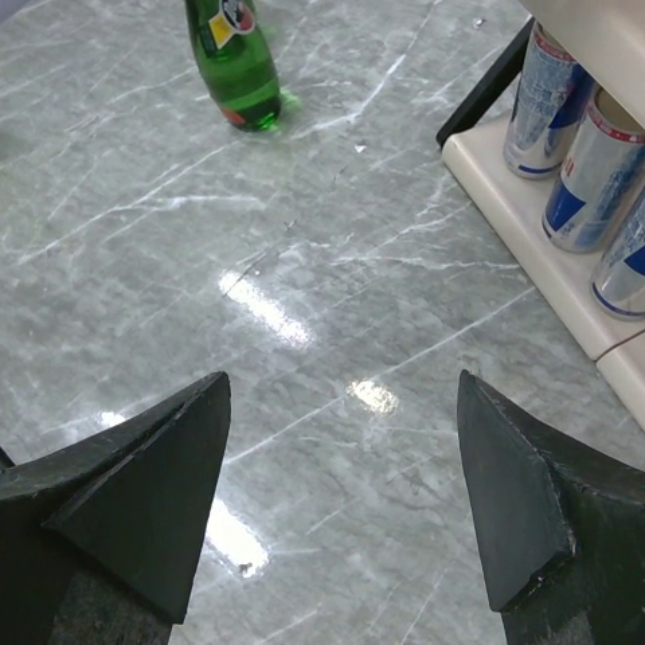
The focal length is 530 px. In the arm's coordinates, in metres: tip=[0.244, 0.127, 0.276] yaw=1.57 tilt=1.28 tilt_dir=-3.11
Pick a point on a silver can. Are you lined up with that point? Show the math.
Silver can: at (554, 90)
Spot straight below the gripper: (401, 483)
Gap right in the picture ~ 0.120 m
Gap up in the picture ~ 0.245 m
Picture right, in the arm's axes = (cos(yaw), sin(yaw)) = (cos(1.57), sin(1.57)) = (0.001, 1.000)
Picture up, in the arm's axes = (-sin(yaw), cos(yaw)) = (-1.000, 0.001)
Move = gap right * picture right + gap up * picture up = 0.120 * (0.001, 1.000) + 0.245 * (-1.000, 0.001) = (-0.245, 0.120) m
Goal = tip + move = (0.244, 0.127) + (-0.245, 0.120) = (-0.001, 0.247) m
Length of the move = sqrt((-0.245)**2 + 0.120**2) = 0.273 m
Lined up (within 0.02 m)? 0.273 >= 0.02, so no
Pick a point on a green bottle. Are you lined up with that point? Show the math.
Green bottle: at (231, 50)
Spot straight below the gripper: (401, 483)
Gap right in the picture ~ -0.129 m
Gap up in the picture ~ 0.348 m
Picture right, in the arm's axes = (cos(yaw), sin(yaw)) = (cos(1.57), sin(1.57)) = (0.001, 1.000)
Picture up, in the arm's axes = (-sin(yaw), cos(yaw)) = (-1.000, 0.001)
Move = gap right * picture right + gap up * picture up = -0.129 * (0.001, 1.000) + 0.348 * (-1.000, 0.001) = (-0.348, -0.129) m
Goal = tip + move = (0.244, 0.127) + (-0.348, -0.129) = (-0.104, -0.002) m
Length of the move = sqrt((-0.348)**2 + (-0.129)**2) = 0.371 m
Lined up (within 0.02 m)? 0.371 >= 0.02, so no
